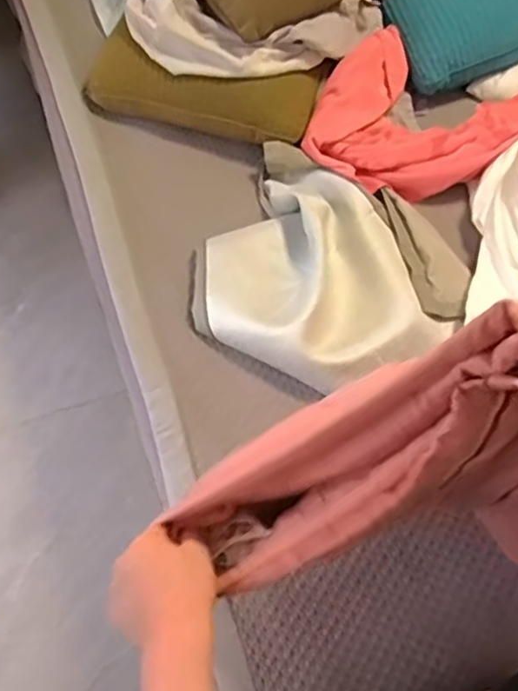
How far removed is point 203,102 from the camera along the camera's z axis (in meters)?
1.201

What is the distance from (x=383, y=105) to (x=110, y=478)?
958mm

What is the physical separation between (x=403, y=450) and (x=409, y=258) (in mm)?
717

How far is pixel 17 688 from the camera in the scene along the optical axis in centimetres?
127.1

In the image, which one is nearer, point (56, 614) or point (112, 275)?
point (112, 275)

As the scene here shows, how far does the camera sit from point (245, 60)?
115.4 cm

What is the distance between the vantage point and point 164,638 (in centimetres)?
50.0

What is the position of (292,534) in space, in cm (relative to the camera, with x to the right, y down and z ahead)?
(2.6, 14.7, 52.8)

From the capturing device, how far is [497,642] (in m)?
0.875

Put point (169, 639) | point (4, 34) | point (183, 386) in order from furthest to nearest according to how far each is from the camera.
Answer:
point (4, 34) → point (183, 386) → point (169, 639)

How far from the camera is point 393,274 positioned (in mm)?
1110

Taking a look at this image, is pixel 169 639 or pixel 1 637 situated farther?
pixel 1 637

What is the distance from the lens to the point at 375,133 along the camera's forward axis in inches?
48.35

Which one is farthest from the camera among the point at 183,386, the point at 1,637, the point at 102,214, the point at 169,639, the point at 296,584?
the point at 1,637

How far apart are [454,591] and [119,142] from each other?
0.933 metres

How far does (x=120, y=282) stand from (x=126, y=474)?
0.559 meters

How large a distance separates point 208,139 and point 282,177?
159 millimetres

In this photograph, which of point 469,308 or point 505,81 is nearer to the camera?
point 469,308

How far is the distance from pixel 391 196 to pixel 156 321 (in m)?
0.477

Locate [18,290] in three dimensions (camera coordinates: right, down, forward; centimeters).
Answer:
(-58.7, -13.4, 163.7)

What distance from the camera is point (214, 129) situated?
1224 mm

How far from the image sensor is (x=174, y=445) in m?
0.986

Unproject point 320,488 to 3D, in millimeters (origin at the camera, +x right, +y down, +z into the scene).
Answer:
(50, 116, 554)
